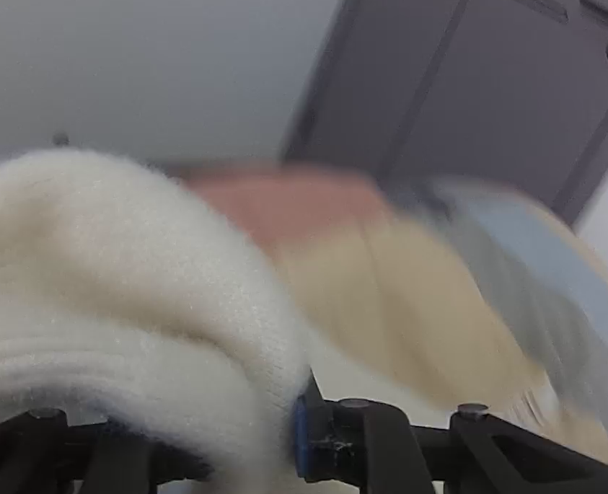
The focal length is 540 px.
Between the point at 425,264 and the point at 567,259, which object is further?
the point at 567,259

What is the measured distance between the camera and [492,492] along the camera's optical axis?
0.235 ft

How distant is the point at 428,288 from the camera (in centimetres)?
45.8

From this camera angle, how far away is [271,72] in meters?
1.596

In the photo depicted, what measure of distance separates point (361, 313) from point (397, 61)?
125.2 centimetres

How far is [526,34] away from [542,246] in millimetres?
780

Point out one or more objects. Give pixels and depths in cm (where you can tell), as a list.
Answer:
- grey door (535, 14): 116.2 cm
- sweater (59, 303)

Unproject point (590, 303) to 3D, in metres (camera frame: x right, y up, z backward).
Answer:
(0.342, -0.066, -0.583)

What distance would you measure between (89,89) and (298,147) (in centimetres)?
77.0

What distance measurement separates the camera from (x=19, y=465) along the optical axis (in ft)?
0.229

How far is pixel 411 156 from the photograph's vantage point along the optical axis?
1492 millimetres

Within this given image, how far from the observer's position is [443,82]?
1386 millimetres

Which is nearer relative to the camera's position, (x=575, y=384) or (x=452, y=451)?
(x=452, y=451)

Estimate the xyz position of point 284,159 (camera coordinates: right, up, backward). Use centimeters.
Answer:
(-6.6, 30.7, -188.7)

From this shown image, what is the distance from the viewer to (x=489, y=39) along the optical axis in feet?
4.165

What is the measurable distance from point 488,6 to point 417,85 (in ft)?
1.003

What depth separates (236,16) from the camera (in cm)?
139.4

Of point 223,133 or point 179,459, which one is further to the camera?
point 223,133
